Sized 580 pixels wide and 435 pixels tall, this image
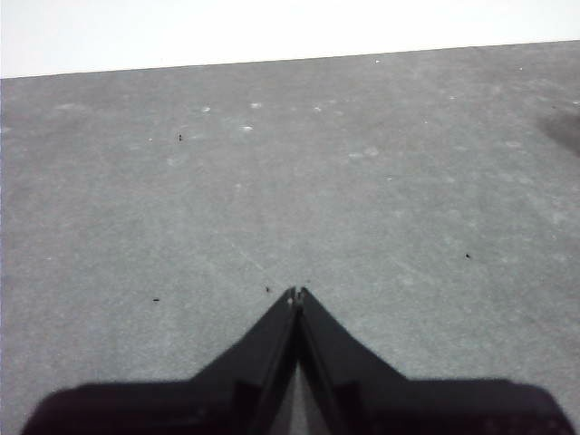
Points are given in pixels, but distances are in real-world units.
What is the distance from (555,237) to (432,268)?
0.105 meters

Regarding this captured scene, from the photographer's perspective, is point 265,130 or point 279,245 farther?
point 265,130

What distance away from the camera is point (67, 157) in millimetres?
430

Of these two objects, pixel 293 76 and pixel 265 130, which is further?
pixel 293 76

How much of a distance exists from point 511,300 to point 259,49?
0.577 meters

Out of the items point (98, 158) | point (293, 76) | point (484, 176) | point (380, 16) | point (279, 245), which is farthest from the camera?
point (380, 16)

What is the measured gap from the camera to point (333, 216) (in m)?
0.340

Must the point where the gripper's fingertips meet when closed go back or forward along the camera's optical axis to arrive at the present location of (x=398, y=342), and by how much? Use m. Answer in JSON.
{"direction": "forward", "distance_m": 0.107}

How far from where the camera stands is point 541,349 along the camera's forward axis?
0.769 ft

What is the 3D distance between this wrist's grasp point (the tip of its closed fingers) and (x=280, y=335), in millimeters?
36

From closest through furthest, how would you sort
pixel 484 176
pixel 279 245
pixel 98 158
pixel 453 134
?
pixel 279 245 < pixel 484 176 < pixel 98 158 < pixel 453 134

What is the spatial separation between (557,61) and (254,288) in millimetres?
672

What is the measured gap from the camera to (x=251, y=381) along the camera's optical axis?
0.078m

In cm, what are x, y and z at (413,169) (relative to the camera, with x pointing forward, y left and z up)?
(39.9, -11.3, 4.8)

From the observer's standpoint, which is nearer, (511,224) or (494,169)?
(511,224)

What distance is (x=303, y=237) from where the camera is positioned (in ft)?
1.041

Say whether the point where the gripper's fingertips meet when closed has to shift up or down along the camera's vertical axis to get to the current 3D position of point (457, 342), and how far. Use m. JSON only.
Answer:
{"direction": "down", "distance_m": 0.045}

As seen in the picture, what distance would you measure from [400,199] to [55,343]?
0.273 m

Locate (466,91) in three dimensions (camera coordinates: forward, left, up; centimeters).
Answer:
(57.0, -23.3, 17.6)

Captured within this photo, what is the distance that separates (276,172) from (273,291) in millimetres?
156

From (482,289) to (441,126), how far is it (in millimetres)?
260

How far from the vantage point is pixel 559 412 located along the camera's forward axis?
53 mm

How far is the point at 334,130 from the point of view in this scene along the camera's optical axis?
47.4cm

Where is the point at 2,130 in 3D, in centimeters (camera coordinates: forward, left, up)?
(48.8, 34.9, 10.5)

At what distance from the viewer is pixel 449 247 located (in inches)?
12.04

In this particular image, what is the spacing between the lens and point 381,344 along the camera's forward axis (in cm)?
23.8

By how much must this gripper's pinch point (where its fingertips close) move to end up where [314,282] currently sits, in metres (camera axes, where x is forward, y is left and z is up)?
(0.146, -0.012, -0.017)
